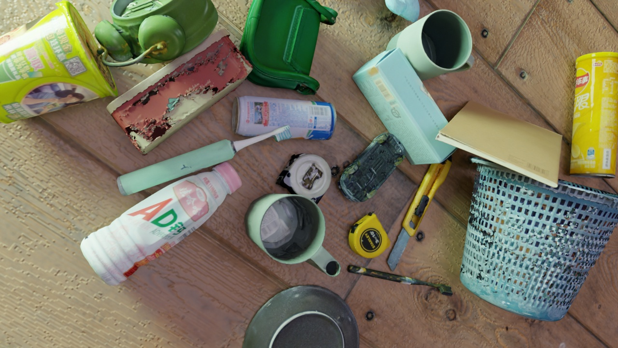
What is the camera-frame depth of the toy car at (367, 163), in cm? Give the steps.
Edges: (344, 196), (399, 141)
Real span across the line of sight ≈ 11.5 cm
Apparent span = √((399 − 344)² + (196 − 141)²) = 78 px
Focal length ≈ 440 px
Distance = focal length × real span ÷ apparent span = 440 × 11.5 ÷ 78 = 64.9 cm
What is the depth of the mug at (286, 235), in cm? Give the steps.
Edges: (247, 235), (335, 259)
Real span across the line of sight ≈ 11.8 cm
Apparent span = √((335 − 247)² + (259 − 235)²) = 91 px
Distance = focal length × real span ÷ apparent span = 440 × 11.8 ÷ 91 = 57.1 cm
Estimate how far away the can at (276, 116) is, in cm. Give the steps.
Edges: (232, 115), (335, 120)
Real span across the line of sight ≈ 14.0 cm
Apparent span = √((335 − 232)² + (120 − 115)²) = 103 px
Distance = focal length × real span ÷ apparent span = 440 × 14.0 ÷ 103 = 59.8 cm
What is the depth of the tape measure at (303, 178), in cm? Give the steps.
Edges: (287, 162), (328, 188)
Real span across the line of sight ≈ 6.7 cm
Apparent span = √((328 − 287)² + (188 − 162)²) = 49 px
Distance = focal length × real span ÷ apparent span = 440 × 6.7 ÷ 49 = 60.2 cm
